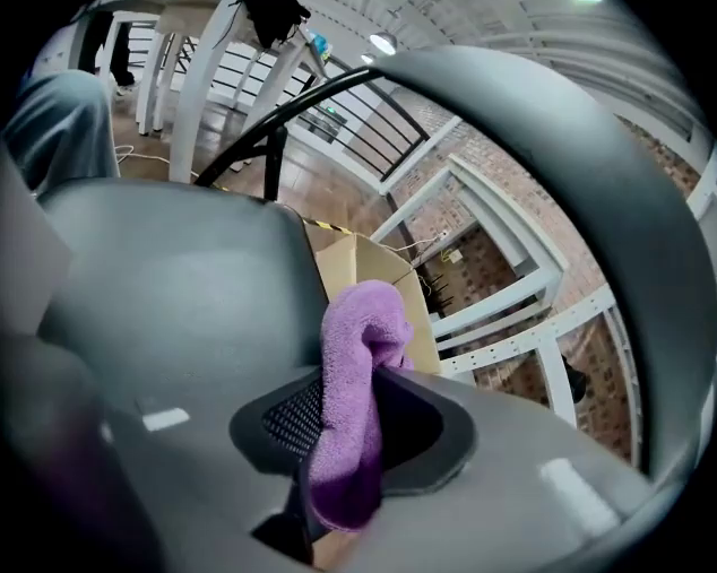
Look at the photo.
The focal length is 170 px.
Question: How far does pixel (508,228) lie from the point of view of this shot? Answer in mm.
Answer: Roughly 509 mm.

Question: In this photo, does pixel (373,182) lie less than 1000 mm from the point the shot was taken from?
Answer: No.

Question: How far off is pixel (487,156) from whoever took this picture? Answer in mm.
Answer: Roughly 1089 mm.

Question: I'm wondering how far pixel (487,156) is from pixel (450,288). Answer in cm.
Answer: Roughly 129.2 cm.

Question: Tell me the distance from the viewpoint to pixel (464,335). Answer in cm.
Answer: Roughly 93.2 cm.

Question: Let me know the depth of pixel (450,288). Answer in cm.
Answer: Roughly 116.5 cm.

